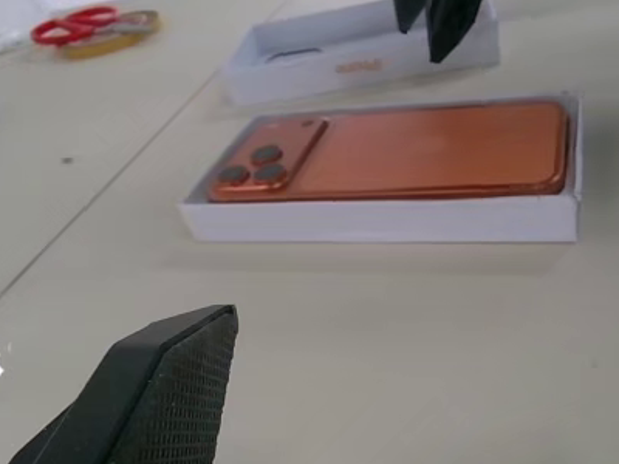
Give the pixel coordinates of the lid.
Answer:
(294, 59)

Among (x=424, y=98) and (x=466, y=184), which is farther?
(x=424, y=98)

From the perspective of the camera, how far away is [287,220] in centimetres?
26.6

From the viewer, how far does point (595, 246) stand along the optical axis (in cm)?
21.3

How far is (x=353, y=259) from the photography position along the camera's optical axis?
250mm

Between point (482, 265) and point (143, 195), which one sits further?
point (143, 195)

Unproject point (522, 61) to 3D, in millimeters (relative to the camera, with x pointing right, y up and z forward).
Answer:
(126, 102, 357)

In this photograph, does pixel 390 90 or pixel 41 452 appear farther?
pixel 390 90

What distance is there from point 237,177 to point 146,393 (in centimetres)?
21.6

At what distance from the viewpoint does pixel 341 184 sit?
0.861ft

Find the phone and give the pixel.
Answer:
(398,153)

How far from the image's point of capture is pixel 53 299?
281mm

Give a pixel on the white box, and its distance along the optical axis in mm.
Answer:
(383,220), 249 mm

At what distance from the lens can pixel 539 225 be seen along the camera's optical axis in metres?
0.22

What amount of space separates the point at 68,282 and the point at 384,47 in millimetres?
225

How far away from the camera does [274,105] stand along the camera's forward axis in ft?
1.32

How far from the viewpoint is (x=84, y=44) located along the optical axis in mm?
643

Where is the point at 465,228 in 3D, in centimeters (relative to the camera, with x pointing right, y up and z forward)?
(6.0, 0.2, 23.4)

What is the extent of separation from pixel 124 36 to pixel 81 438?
61.9 cm

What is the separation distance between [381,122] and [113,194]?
0.512ft
